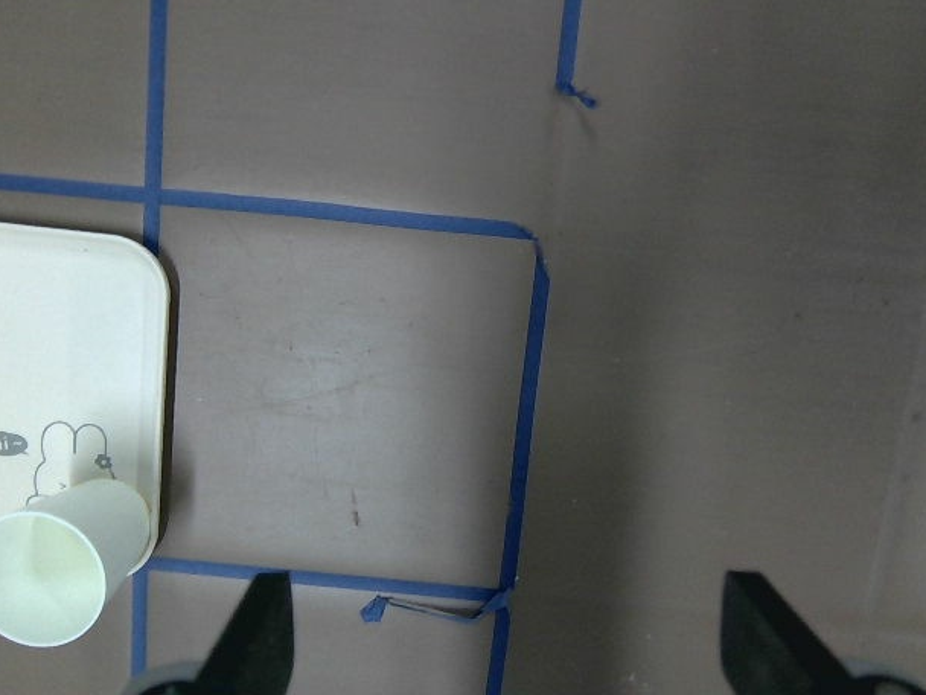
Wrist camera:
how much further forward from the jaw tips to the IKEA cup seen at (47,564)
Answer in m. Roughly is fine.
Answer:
0.26 m
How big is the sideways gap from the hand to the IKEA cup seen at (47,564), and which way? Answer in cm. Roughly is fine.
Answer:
27 cm left
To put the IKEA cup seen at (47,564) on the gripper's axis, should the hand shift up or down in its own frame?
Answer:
down
